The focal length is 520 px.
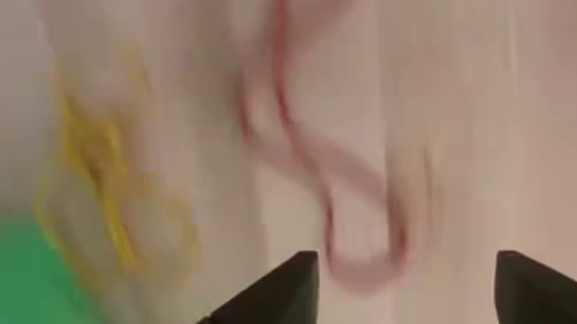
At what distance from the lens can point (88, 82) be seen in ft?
0.510

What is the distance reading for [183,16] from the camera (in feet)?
0.487

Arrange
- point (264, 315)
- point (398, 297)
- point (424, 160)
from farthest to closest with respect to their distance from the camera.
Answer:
1. point (398, 297)
2. point (424, 160)
3. point (264, 315)

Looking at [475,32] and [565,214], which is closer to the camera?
[475,32]

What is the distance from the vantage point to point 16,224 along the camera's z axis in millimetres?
174

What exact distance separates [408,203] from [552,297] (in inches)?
3.94

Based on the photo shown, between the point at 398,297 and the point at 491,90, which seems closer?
the point at 491,90

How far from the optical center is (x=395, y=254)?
0.186 m

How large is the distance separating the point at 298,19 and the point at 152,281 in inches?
4.01

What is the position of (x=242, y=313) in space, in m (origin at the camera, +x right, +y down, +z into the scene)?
(-0.006, 0.022, 0.075)

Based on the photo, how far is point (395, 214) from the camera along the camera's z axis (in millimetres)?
178

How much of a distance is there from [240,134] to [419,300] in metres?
0.096

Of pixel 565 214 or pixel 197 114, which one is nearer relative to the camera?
pixel 197 114

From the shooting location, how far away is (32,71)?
0.154 m

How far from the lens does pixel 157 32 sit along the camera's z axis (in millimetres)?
150

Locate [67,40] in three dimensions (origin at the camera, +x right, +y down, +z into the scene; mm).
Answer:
(-58, -32, 150)

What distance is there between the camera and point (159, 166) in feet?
0.549

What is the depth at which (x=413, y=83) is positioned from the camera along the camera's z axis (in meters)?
0.158

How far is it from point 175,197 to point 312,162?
4.5 centimetres

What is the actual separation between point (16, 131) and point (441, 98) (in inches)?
4.95

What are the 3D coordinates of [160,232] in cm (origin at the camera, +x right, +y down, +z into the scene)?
(-4.1, 2.3, 17.7)

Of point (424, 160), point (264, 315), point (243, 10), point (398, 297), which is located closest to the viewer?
point (264, 315)

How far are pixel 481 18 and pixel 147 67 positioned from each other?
9.8cm
